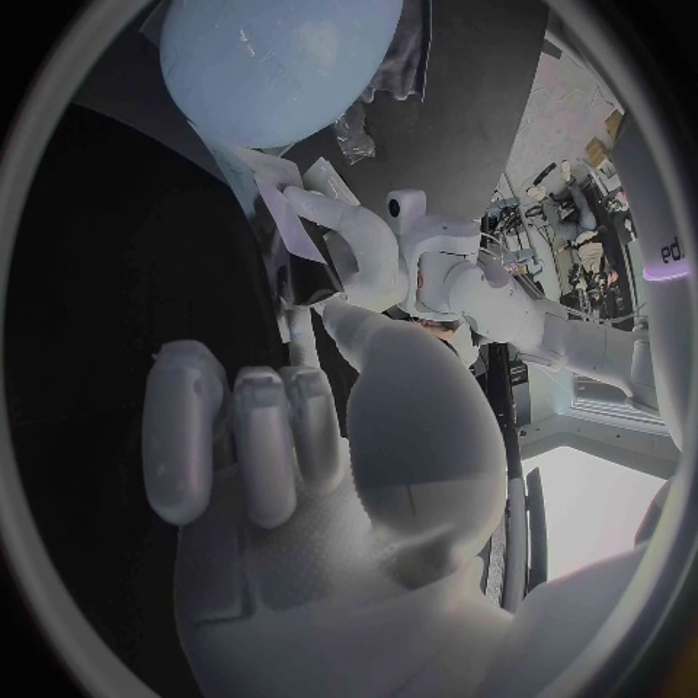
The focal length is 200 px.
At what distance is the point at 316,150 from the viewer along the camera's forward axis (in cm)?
28.1

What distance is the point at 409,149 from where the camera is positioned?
298mm

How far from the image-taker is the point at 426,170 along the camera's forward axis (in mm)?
349

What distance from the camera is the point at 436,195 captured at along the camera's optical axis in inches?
16.66

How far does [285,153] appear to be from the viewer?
0.271m

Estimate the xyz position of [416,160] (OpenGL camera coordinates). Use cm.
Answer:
(15.4, 31.7, -32.4)

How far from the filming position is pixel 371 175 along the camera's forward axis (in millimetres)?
353

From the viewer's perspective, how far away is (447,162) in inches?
12.75

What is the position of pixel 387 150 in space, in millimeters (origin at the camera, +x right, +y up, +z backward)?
(85, 306, -299)

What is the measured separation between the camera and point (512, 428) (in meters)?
0.460

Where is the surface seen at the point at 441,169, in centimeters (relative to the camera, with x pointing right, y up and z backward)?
(22.3, 32.7, -34.3)

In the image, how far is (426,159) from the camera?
32.0 centimetres
